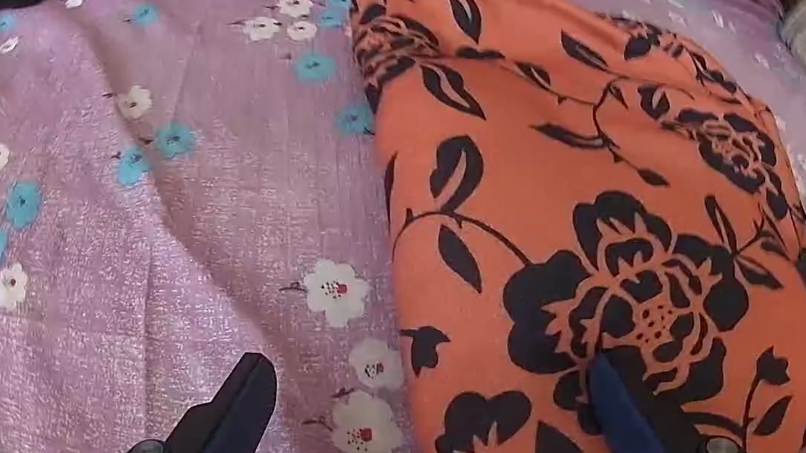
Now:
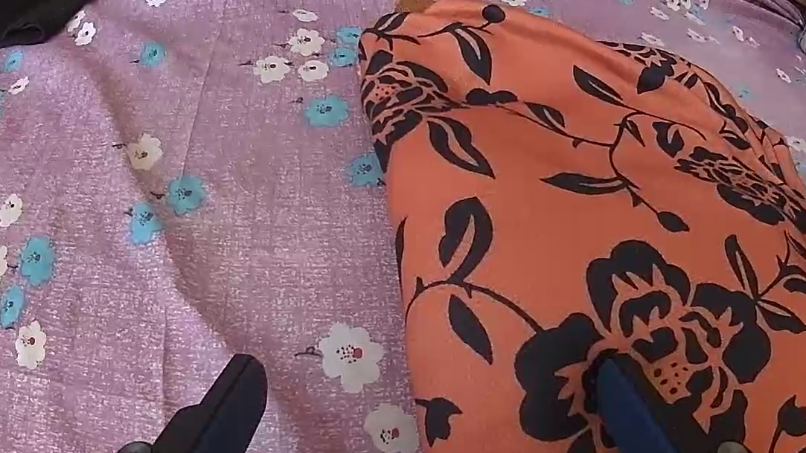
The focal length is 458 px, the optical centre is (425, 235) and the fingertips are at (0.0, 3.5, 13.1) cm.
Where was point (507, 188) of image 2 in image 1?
[497, 130]
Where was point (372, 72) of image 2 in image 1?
[365, 22]
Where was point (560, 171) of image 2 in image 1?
[547, 122]
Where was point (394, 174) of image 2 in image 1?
[385, 113]
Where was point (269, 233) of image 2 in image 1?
[256, 175]
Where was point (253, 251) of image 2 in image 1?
[240, 192]
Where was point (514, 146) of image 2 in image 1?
[504, 94]
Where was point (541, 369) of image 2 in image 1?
[529, 302]
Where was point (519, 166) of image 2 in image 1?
[508, 112]
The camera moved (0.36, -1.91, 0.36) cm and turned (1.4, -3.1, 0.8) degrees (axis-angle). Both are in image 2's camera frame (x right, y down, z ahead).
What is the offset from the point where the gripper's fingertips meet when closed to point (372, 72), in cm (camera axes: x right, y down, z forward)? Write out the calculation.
In image 1: (365, 22)
Lens distortion: too large to triangulate
Estimated depth ~ 20.6 cm
Right of the camera ~ -2.5 cm
Down from the camera ~ -7.7 cm
Offset = (right, down, depth) - fingertips = (-2.5, -7.7, 20.6) - (0.0, 3.5, 13.1) = (-2.5, -11.2, 7.5) cm
If I closed now, would that point be between the fingertips? no
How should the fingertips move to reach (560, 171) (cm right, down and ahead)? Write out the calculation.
In image 1: (547, 122)
Lens distortion: too large to triangulate
Estimated depth ~ 15.0 cm
Right of the camera ~ 4.6 cm
Down from the camera ~ -2.2 cm
Offset = (right, down, depth) - fingertips = (4.6, -2.2, 15.0) - (0.0, 3.5, 13.1) = (4.6, -5.7, 1.9) cm
If I closed now, would that point be between the fingertips? no
